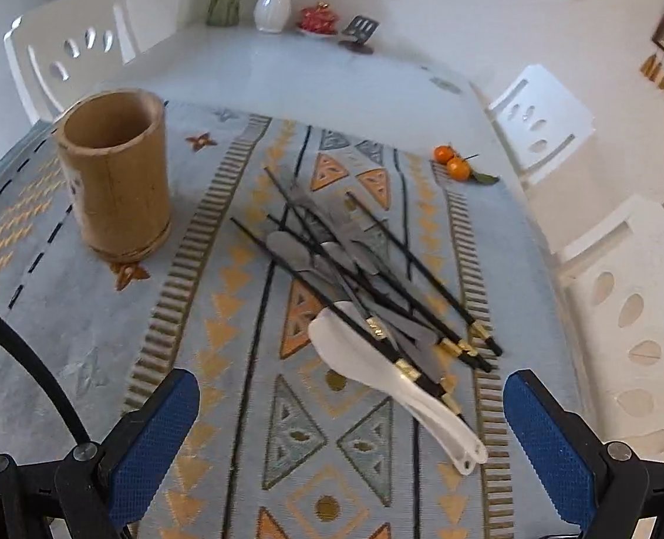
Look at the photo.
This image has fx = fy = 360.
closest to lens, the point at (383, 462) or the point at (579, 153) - the point at (383, 462)
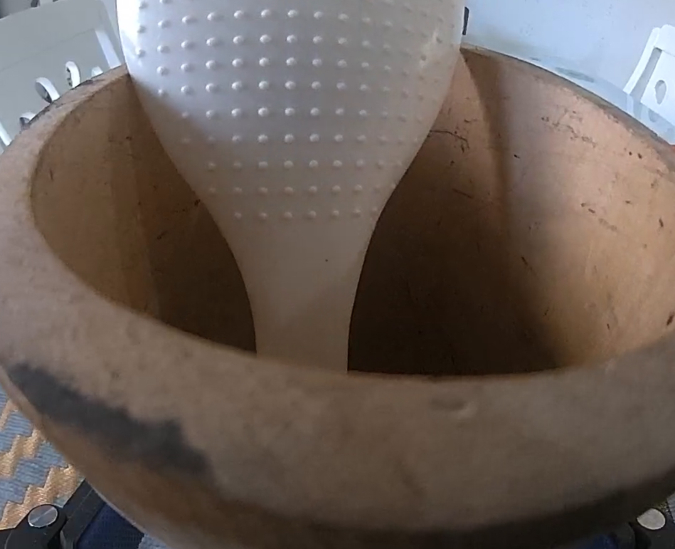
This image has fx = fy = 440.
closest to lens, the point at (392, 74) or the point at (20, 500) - the point at (392, 74)
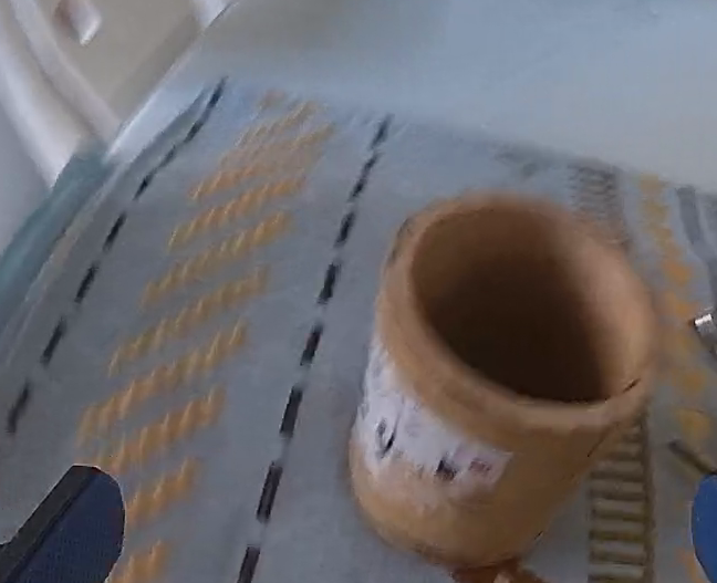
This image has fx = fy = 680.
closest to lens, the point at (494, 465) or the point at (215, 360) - the point at (494, 465)
